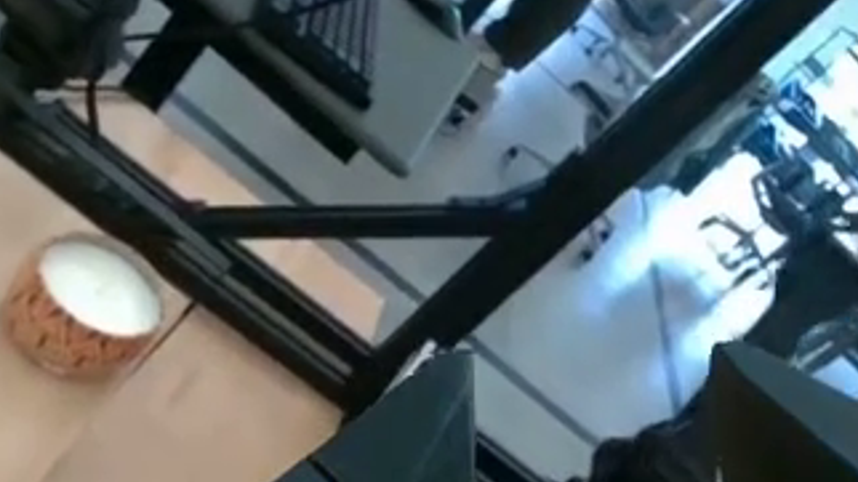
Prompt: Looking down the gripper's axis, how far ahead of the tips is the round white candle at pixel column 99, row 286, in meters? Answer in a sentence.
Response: Only counting the approach direction, the round white candle at pixel column 99, row 286 is forward of the fingertip plane by 0.246 meters.

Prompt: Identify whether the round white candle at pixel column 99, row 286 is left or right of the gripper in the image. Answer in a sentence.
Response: With the gripper as reference, the round white candle at pixel column 99, row 286 sits to the left.

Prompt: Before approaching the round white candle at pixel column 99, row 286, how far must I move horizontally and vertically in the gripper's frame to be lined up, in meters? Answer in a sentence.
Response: It's 0.188 meters to the left and 0.098 meters down in the gripper's frame.

